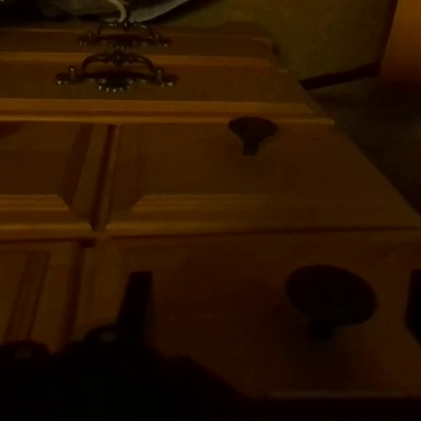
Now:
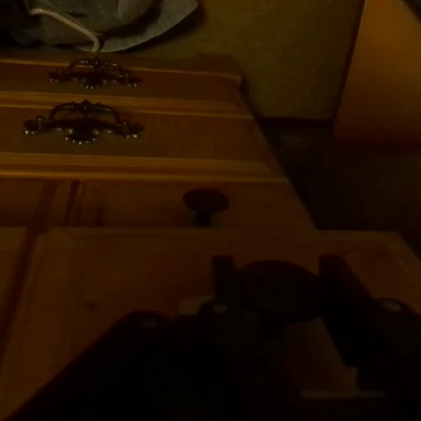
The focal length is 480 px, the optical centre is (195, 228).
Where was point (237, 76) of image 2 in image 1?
[268, 40]
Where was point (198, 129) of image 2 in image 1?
[234, 79]
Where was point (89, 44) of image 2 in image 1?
[116, 14]
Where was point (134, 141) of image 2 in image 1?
[169, 88]
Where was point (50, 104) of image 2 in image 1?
[81, 57]
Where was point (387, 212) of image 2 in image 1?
out of view
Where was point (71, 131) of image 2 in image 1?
[104, 81]
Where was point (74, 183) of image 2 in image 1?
[111, 127]
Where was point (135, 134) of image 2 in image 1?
[170, 82]
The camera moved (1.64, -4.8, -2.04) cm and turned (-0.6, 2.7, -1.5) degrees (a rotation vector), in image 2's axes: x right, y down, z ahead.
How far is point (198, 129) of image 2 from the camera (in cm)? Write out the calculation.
Same point in image 1: (234, 79)
Lens distortion: small
Corrected for the turn = (234, 79) rotated by (0.6, -2.7, 1.5) degrees = (215, 75)
Disparity in y = 75 - 129 = -54 px
Pixels from centre = 75 - 228 = -153 px
Depth = (focal length · move down - pixels from centre · move ahead) / disparity = (480 · (-4.8) - (-153) · (-2.04)) / (-54) = (-2304 - 312.12) / (-54) = -2616.12 / (-54) = 48.4 cm
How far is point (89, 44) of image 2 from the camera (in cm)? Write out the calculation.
Same point in image 1: (116, 14)
Lens distortion: small
Corrected for the turn = (116, 14) rotated by (0.6, -2.7, 1.5) degrees = (98, 4)
Disparity in y = 4 - 44 = -40 px
Pixels from centre = 4 - 228 = -224 px
Depth = (focal length · move down - pixels from centre · move ahead) / disparity = (480 · (-4.8) - (-224) · (-2.04)) / (-40) = (-2304 - 456.96) / (-40) = -2760.96 / (-40) = 69.0 cm
